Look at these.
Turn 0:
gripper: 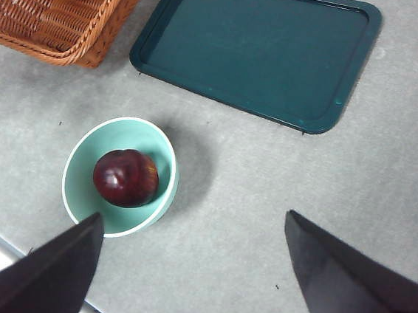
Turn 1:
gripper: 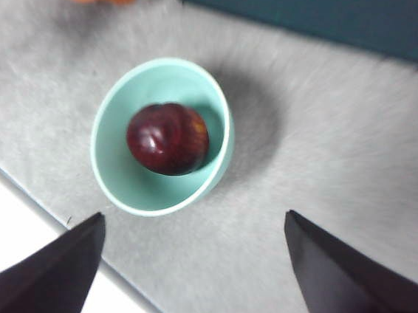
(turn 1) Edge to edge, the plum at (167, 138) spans 6.4 centimeters.
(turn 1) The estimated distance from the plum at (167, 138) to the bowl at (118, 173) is 6.2 centimeters.
